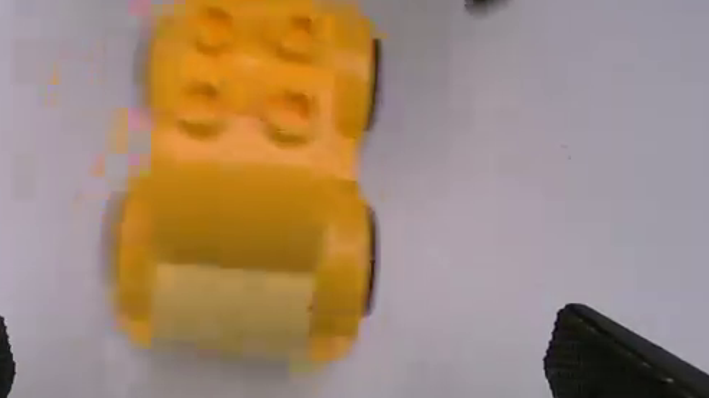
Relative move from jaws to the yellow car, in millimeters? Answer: Left by 7 mm; up by 8 mm; forward by 15 mm
